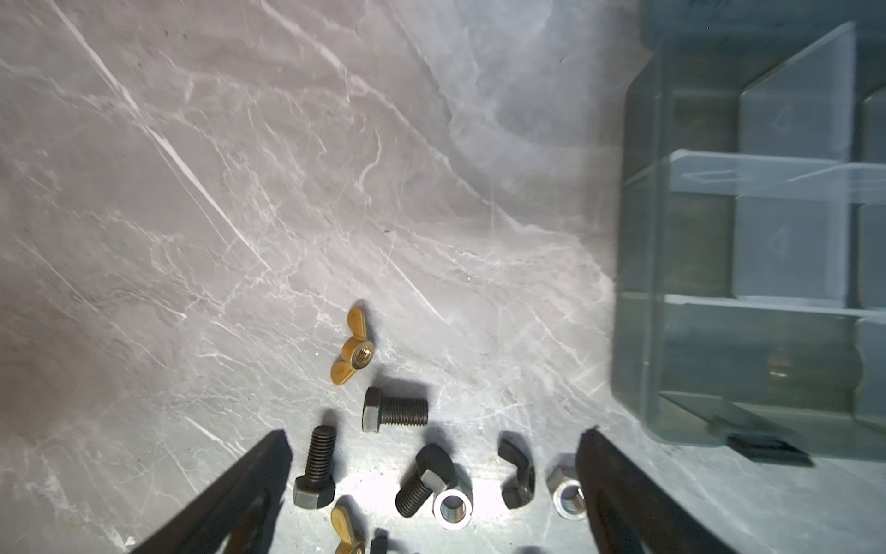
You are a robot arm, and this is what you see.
Increasing the gripper's distance from the brass wing nut near (358, 351) requires a lateral move to the right.
To avoid the short bolt near (383, 410), the gripper should sidestep right.
